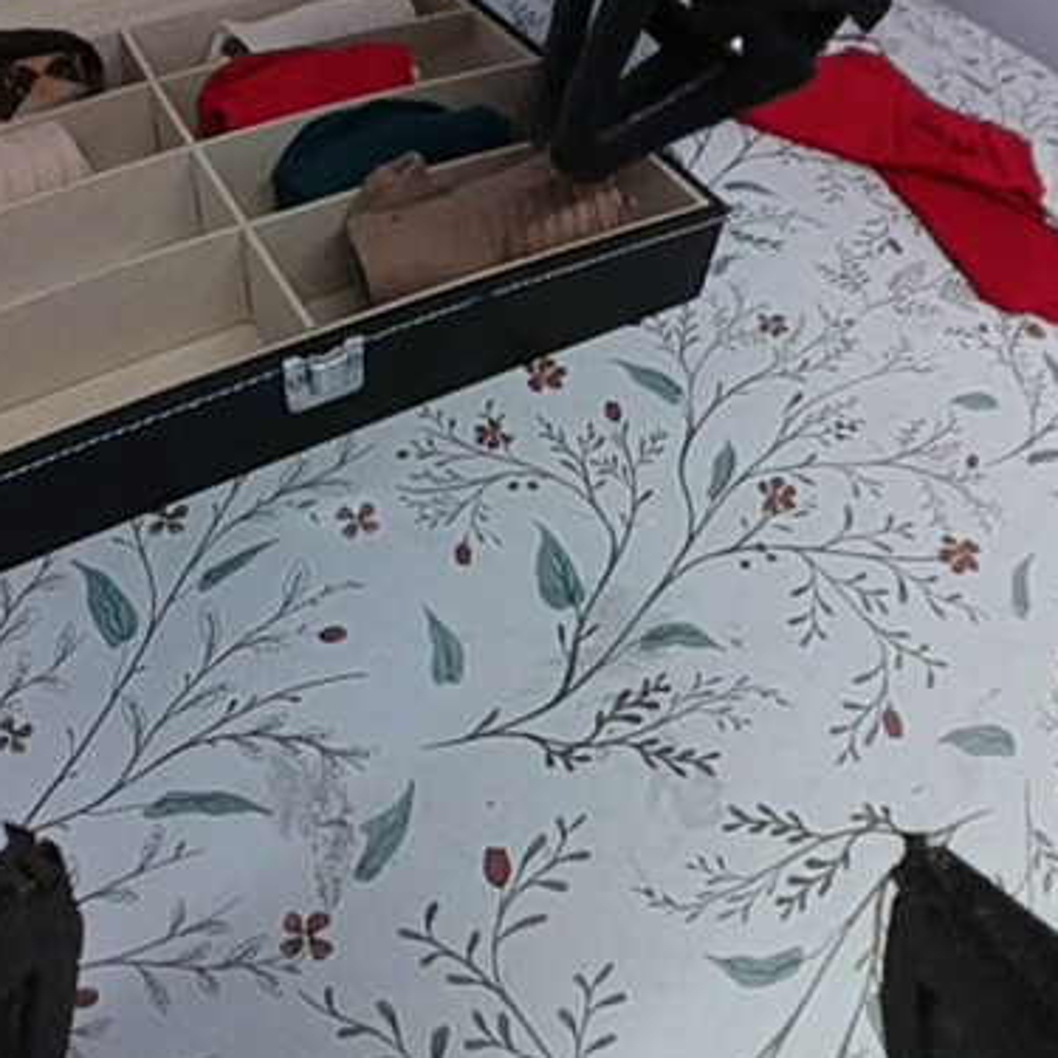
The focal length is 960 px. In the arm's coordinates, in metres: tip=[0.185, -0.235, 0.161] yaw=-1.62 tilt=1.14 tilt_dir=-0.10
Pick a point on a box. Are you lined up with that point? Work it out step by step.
Box: pixel (88, 483)
Going straight down, the gripper lands at: (410, 1021)
Offset right in the image ≈ -0.104 m
Offset up in the image ≈ 0.144 m
Image right, in the arm's axes = (cos(yaw), sin(yaw)) = (cos(-1.62), sin(-1.62)) = (-0.049, -0.999)
Image up, in the arm's axes = (-sin(yaw), cos(yaw)) = (0.999, -0.049)
Move = offset right · image right + offset up · image up = -0.104 · (-0.049, -0.999) + 0.144 · (0.999, -0.049) = (0.149, 0.097) m
New position = tip + move = (0.185, -0.235) + (0.149, 0.097) = (0.334, -0.138) m
Distance to move = √(0.149² + 0.097²) = 0.178 m
Lined up (within 0.02 m)? 0.178 ≥ 0.02, so no
